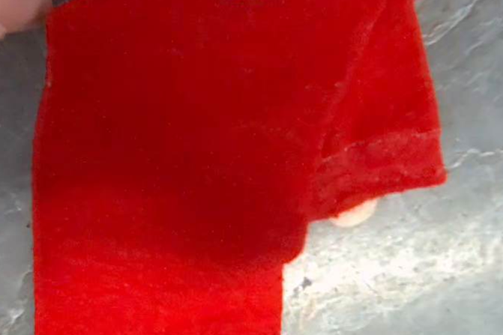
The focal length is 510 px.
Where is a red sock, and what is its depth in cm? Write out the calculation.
Position in the image: (239, 102)
Endpoints: (33, 190), (411, 187)
Apparent span = sqrt((411 - 33)^2 + (190 - 187)^2) = 378 px
Actual span ≈ 10.7 cm
Distance = focal length * actual span / apparent span = 510 * 10.7 / 378 = 14.4 cm
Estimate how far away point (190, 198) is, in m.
0.140
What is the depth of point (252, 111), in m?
0.132
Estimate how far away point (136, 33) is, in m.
0.130
